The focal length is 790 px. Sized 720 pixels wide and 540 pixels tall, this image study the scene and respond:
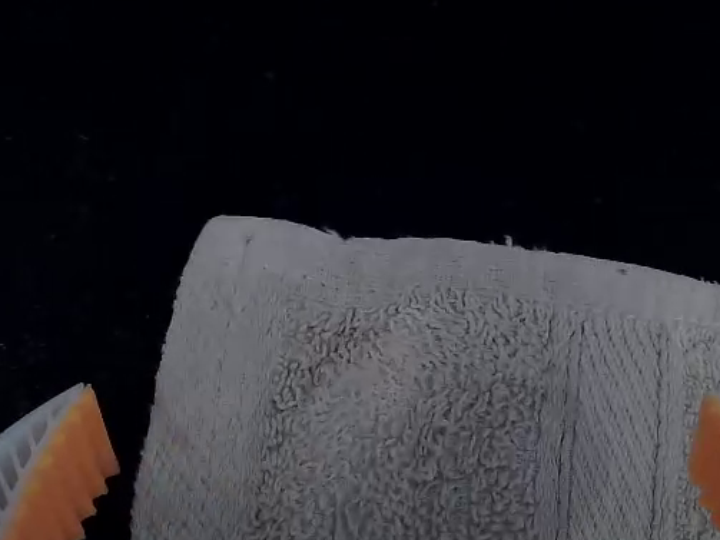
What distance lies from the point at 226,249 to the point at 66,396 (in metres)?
0.034

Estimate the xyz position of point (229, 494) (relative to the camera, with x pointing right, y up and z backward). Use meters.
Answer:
(-0.020, -0.033, -0.111)

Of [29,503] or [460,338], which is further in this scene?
[460,338]

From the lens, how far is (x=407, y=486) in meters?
0.116

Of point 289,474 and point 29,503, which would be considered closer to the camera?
point 29,503

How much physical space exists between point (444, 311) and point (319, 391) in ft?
0.078

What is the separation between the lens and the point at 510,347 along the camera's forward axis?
124mm

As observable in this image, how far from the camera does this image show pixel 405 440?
11.7 cm

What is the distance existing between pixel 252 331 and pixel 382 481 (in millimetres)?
30

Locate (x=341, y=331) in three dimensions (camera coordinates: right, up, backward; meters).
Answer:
(-0.003, -0.009, -0.121)

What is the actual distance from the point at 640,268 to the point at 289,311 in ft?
0.204

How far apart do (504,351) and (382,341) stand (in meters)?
0.020

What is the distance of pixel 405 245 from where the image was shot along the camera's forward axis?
12.7 centimetres

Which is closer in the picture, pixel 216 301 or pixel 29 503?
pixel 29 503

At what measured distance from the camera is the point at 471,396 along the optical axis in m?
0.121

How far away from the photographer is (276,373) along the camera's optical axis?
11.7 centimetres

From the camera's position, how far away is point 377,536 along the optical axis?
11.3 centimetres

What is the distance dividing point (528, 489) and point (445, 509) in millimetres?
14

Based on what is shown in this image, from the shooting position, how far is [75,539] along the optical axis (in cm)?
10.4

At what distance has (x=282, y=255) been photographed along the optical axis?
0.401ft

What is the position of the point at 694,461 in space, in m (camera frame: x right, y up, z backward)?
(0.055, -0.032, -0.118)
